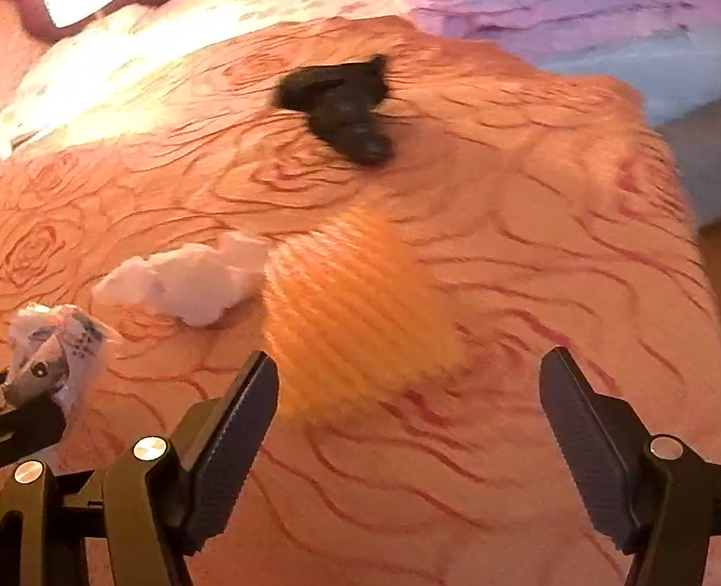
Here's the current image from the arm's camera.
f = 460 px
Q1. Guess how far the spot at pixel column 414, row 140 is from the lens. Use cm.
A1. 23.6 centimetres.

Q2. The spot at pixel column 218, row 228 — depth? Use cm.
A2. 23.1 centimetres.

Q3. What's the distance between the spot at pixel column 351, row 193 and the spot at pixel column 658, row 147? Use cm.
A3. 17.2 centimetres.

Q4. Depth reading at the spot at pixel column 351, row 193? Use cm.
A4. 22.3 centimetres.

Q5. The spot at pixel column 447, row 406 or the spot at pixel column 658, row 147, farther from camera?
A5. The spot at pixel column 658, row 147.

Q6. What's nearer the camera in this picture, the spot at pixel column 70, row 144 or the spot at pixel column 499, row 552?
A6. The spot at pixel column 499, row 552.

